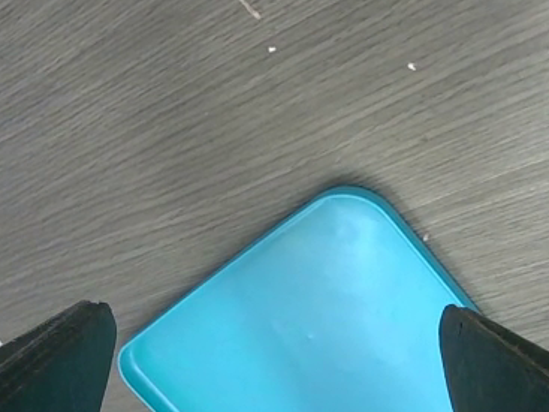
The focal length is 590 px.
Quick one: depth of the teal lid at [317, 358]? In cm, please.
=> 29.3 centimetres, roughly.
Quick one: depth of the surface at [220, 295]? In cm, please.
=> 29.5 centimetres, roughly.
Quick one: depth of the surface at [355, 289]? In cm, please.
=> 26.9 centimetres, roughly.
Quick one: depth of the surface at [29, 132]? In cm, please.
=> 28.9 centimetres, roughly.
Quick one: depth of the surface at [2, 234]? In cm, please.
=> 32.3 centimetres, roughly.
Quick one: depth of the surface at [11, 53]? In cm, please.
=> 27.4 centimetres, roughly.
